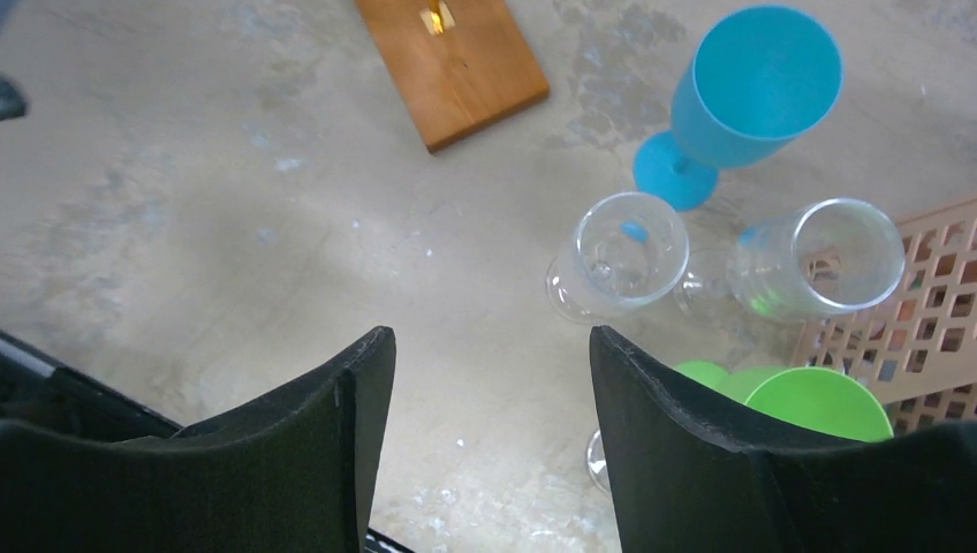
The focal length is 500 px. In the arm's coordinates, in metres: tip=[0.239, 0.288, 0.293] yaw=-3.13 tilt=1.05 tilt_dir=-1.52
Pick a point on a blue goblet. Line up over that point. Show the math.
Blue goblet: at (758, 91)
Where the gripper would land: (513, 353)
Gap right in the picture: about 0.163 m
Gap up in the picture: about 0.167 m
Picture right, in the arm's axes = (cos(yaw), sin(yaw)) = (cos(-3.13), sin(-3.13)) = (-1.000, -0.012)
Picture up, in the arm's axes = (-sin(yaw), cos(yaw)) = (0.012, -1.000)
Move = gap right * picture right + gap up * picture up = 0.163 * (-1.000, -0.012) + 0.167 * (0.012, -1.000) = (-0.161, -0.169) m
New position = tip + move = (0.239, 0.288) + (-0.161, -0.169) = (0.078, 0.119) m
Distance to move = sqrt((-0.161)^2 + (-0.169)^2) = 0.233 m
Lined up before moving (within 0.02 m)? 0.233 >= 0.02, so no
